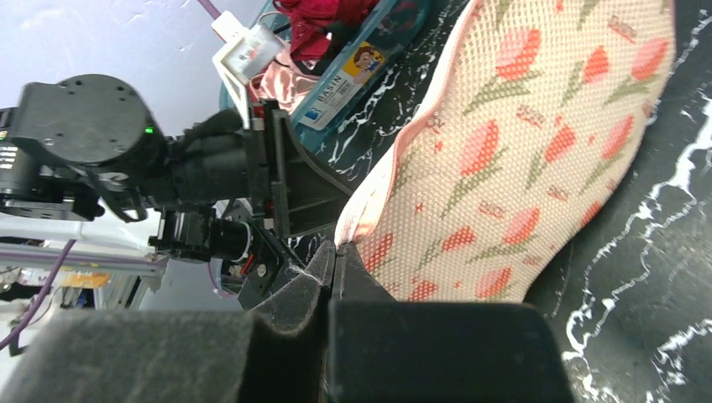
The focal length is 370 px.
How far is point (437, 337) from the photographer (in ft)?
0.104

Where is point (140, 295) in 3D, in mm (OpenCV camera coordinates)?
(-531, 222, 886)

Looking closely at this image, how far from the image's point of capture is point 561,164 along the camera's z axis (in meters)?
0.214

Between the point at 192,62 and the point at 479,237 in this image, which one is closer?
the point at 479,237

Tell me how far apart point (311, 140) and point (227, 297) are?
0.998 ft

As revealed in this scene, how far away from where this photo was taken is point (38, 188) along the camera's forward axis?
0.247 meters

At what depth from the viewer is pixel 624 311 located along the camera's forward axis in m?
0.250

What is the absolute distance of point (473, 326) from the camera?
3.2 cm

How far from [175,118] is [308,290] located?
74.8cm

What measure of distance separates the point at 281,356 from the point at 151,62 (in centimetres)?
75.8

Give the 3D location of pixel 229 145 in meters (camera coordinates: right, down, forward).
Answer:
(-0.098, -0.046, 0.280)

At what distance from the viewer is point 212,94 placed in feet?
2.418

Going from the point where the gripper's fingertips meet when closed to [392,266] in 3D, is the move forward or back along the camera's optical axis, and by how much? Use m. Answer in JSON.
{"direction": "forward", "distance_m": 0.031}

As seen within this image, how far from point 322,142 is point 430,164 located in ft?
1.216

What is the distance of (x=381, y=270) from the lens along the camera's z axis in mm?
176

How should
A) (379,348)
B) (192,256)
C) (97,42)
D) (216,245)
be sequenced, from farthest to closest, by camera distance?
(97,42), (216,245), (192,256), (379,348)

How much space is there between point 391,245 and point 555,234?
5.45 inches

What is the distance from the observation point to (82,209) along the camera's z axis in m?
0.265

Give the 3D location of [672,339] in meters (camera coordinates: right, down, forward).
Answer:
(0.203, 0.086, 0.231)

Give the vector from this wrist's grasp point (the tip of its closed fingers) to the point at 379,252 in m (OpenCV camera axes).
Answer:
(0.019, 0.004, 0.022)

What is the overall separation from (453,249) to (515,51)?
10.4 centimetres

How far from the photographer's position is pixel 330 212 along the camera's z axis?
31.4 cm

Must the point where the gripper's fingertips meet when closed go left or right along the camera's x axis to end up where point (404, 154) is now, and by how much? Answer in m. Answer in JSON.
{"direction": "right", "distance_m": 0.028}

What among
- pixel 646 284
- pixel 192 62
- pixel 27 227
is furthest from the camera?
pixel 192 62

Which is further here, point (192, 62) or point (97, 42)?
point (192, 62)

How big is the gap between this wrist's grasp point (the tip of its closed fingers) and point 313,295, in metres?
0.062

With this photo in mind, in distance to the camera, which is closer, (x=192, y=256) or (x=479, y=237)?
(x=479, y=237)
